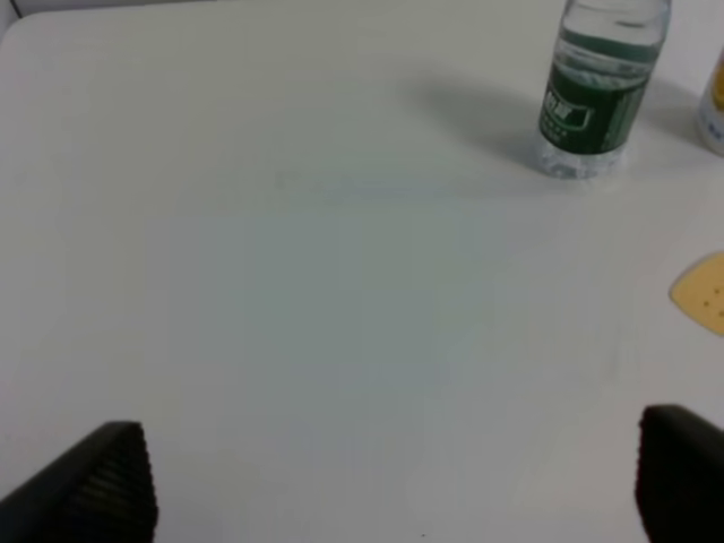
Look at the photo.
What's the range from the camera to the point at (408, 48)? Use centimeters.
53.7 centimeters.
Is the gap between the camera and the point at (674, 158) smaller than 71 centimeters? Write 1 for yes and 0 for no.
1
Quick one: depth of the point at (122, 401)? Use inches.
13.6 inches.
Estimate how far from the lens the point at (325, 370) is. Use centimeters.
35.9 centimeters.
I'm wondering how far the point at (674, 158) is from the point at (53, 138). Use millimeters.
416 millimeters.
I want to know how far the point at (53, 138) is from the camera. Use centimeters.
46.4 centimeters.
